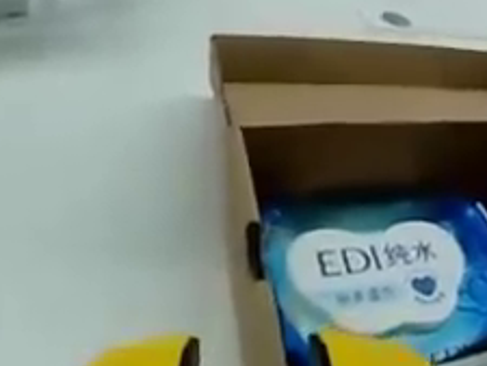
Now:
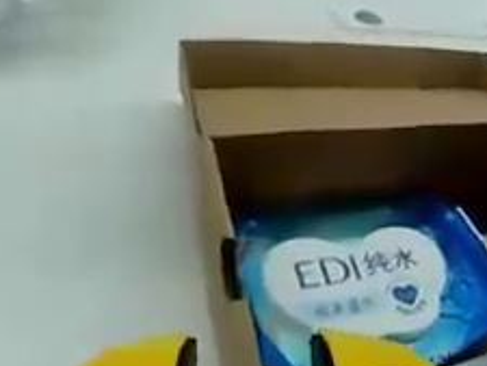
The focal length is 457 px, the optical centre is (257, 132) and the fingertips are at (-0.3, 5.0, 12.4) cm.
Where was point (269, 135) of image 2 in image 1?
[297, 127]
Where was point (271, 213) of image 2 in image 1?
[296, 203]
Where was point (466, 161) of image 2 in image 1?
out of view
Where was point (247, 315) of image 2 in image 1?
[270, 299]
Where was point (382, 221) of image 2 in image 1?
[403, 215]
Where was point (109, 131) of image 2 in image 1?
[137, 123]
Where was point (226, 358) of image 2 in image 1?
[245, 342]
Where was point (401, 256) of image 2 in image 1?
[421, 249]
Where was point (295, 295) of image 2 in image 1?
[317, 282]
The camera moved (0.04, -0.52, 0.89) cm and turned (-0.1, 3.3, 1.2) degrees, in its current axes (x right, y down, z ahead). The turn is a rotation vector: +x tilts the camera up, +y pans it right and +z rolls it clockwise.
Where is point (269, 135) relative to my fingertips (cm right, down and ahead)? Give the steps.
Match in image 1: (297, 127)
Lens distortion: small
With the camera's turn undone = (297, 127) rotated by (0.1, -3.3, -1.2) degrees = (270, 126)
Shift in y = 126 - 135 = -9 px, too small to triangulate
Depth ≈ 23.1 cm
Right of the camera = (x - centre x) * depth / focal length = (269 - 257) * 23.1 / 457 = 0.6 cm
Down from the camera = (y - centre y) * depth / focal length = (135 - 132) * 23.1 / 457 = 0.2 cm
Offset = (right, down, depth) - fingertips = (0.6, 0.2, 23.1) - (-0.3, 5.0, 12.4) = (0.9, -4.8, 10.7) cm
Is that point where the fingertips would close? no
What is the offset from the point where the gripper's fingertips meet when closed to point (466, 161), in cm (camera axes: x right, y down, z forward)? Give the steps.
Match in image 1: out of view, so can't triangulate
Depth ≈ 27.9 cm
Right of the camera ≈ 13.8 cm
Down from the camera ≈ 1.9 cm
Offset = (right, down, depth) - fingertips = (13.8, 1.9, 27.9) - (-0.3, 5.0, 12.4) = (14.1, -3.1, 15.5) cm
Is that point where the fingertips would close? no
